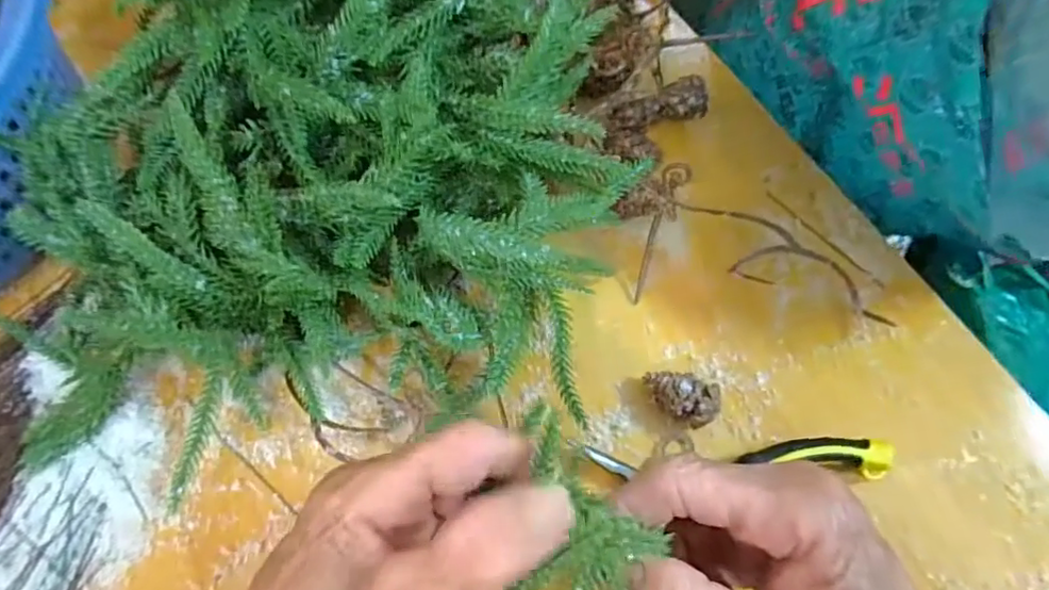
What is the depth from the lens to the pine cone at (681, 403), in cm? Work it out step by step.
Edges: (642, 377), (720, 410)
Real size parallel to the image plane ≈ 4.0 cm
Size in pixels = √((720 − 642)² + (410 − 377)²) = 85 px
Focal length ≈ 630 px
Distance = focal length × real size / size in pixels = 630 × 4.0 / 85 = 29.6 cm
